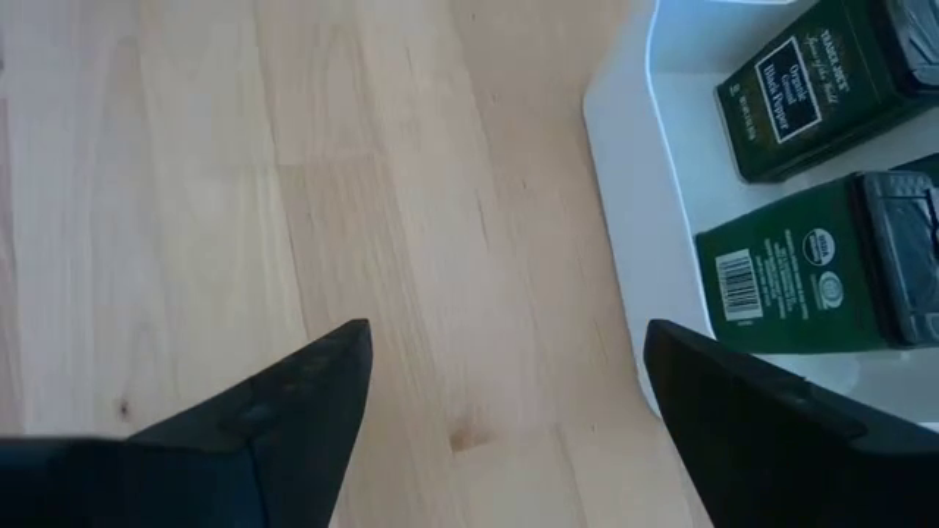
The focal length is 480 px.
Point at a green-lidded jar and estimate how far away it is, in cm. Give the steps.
Location: (819, 266)
Opposite edges: (816, 187), (827, 352)
Span in the image = √((827 − 816)² + (352 − 187)²) = 165 px
True span ≈ 5.5 cm
Distance = focal length × true span / span in the image = 480 × 5.5 / 165 = 16.0 cm
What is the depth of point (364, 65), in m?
0.213
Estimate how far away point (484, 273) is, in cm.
20.1
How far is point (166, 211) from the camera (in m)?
0.181
